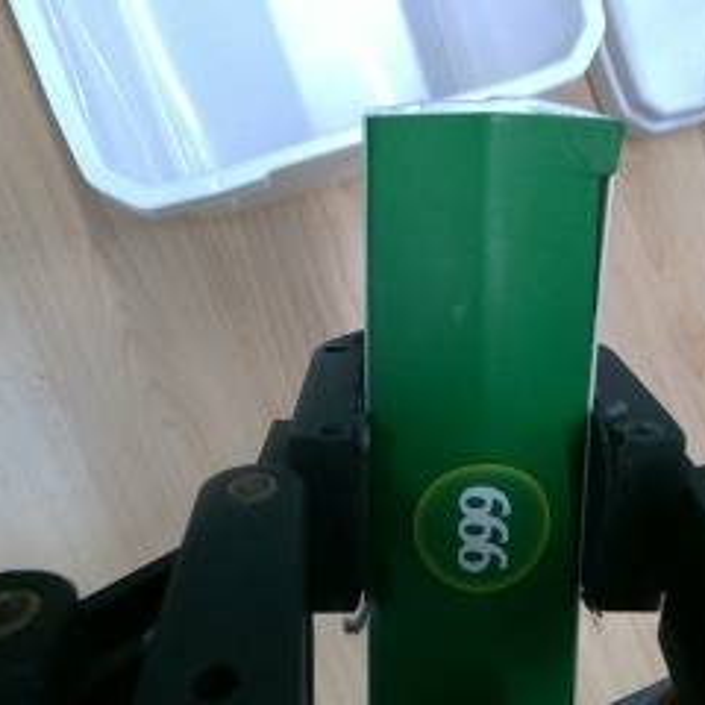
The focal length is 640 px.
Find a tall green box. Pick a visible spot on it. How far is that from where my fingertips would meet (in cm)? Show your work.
Where the fingertips would meet: pixel (457, 389), depth ~ 11.2 cm
Tall green box: pixel (492, 171), depth ~ 7.4 cm
Forward = object depth - fingertip depth = 7.4 - 11.2 = -3.8 cm
Right of the fingertips ~ 0.1 cm
Down from the fingertips ~ -2.7 cm
Distance = sqrt(forward**2 + right**2 + down**2) = sqrt((-3.8)**2 + 0.1**2 + (-2.7)**2) = 4.7 cm
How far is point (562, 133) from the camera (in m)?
0.074
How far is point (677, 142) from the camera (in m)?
0.354
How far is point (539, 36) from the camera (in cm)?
24.4
